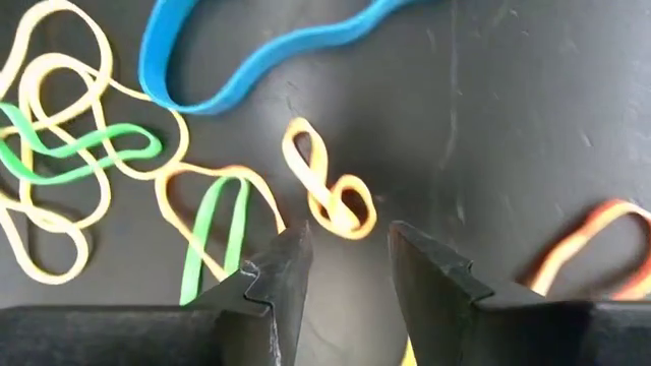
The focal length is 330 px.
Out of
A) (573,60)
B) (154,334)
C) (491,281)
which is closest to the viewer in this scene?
(154,334)

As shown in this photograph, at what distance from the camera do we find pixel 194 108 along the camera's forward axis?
0.398ft

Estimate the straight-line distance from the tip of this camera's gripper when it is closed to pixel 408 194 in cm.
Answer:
3.7

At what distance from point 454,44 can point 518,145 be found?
0.155 ft

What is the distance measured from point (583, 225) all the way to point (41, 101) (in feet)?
0.754

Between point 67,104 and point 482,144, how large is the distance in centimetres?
17.3

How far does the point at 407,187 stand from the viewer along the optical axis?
13.4 cm

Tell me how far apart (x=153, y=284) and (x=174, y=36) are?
0.346 ft

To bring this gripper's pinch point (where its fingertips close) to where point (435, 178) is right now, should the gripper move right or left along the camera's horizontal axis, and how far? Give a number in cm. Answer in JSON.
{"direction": "right", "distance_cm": 3.5}

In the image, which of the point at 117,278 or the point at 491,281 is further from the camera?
the point at 117,278

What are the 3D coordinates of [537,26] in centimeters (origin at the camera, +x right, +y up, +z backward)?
(8.2, 5.9, -12.5)

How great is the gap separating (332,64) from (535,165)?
0.295 feet

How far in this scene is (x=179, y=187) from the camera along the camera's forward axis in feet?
0.455

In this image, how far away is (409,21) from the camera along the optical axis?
0.128m

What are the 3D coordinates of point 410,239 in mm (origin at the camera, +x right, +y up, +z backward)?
(23, -16, -87)

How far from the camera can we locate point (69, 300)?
5.81 inches

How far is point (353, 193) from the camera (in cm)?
13.5

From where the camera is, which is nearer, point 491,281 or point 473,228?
point 491,281

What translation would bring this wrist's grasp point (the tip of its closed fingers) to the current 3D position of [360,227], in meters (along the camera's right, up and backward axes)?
(0.005, 0.000, -0.026)

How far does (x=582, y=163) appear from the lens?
0.129 meters

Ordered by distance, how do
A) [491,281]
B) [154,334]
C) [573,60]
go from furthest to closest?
[573,60] → [491,281] → [154,334]

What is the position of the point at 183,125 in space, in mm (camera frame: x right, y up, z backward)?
(-58, 23, -136)

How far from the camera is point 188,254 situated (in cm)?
13.9

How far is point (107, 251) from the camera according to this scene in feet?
0.473

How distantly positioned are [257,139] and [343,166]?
37mm

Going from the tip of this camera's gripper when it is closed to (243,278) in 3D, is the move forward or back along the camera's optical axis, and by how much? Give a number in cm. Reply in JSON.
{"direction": "back", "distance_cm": 4.3}

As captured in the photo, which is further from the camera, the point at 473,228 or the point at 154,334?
the point at 473,228
